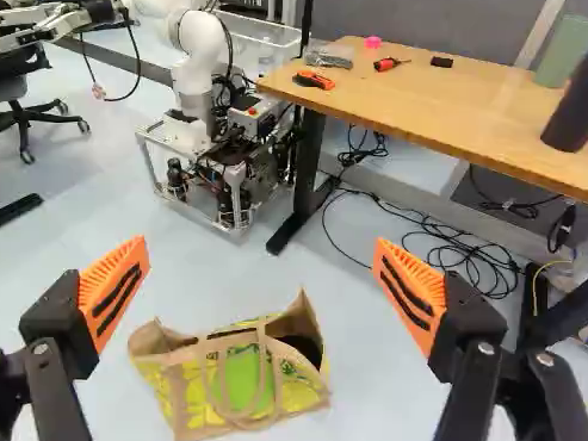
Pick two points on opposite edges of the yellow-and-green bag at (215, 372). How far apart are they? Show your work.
Actual size ≈ 46.2 cm
Opposite edges: (150, 386), (325, 349)
Apparent size = √((325 - 150)² + (386 - 349)²) = 179 px
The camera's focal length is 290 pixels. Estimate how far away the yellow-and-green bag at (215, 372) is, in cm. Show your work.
Distance from the camera = focal length × actual size / apparent size = 290 × 46.2 / 179 = 74.8 cm
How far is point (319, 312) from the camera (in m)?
1.026
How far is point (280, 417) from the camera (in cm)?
79.6
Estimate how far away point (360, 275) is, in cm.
113.8
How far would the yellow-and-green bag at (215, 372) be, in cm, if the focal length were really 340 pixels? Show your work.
Distance from the camera = focal length × actual size / apparent size = 340 × 46.2 / 179 = 87.8 cm
